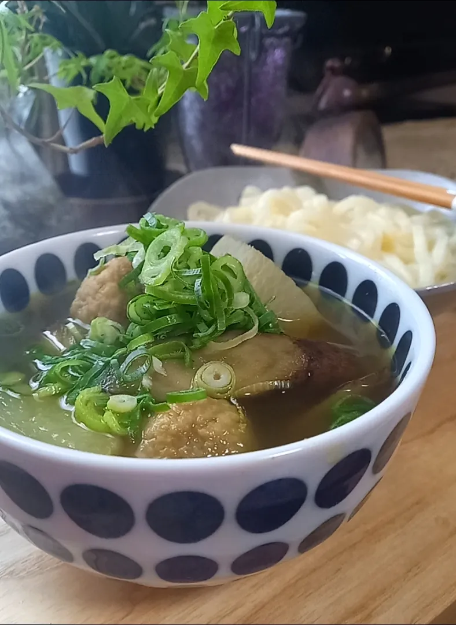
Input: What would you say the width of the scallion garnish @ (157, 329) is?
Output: About 6.5 cm.
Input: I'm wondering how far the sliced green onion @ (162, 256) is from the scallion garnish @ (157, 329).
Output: About 2.9 cm.
